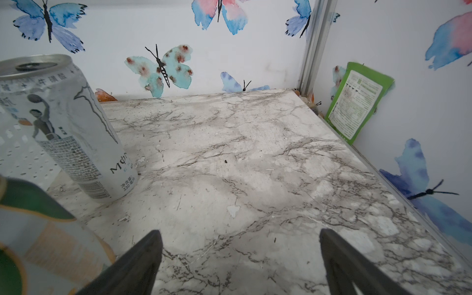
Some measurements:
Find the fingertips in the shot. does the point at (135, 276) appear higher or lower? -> lower
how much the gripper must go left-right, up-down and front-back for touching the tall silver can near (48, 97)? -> 0.146 metres left; 0.063 metres up; 0.064 metres forward
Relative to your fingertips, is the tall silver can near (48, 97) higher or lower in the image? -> higher
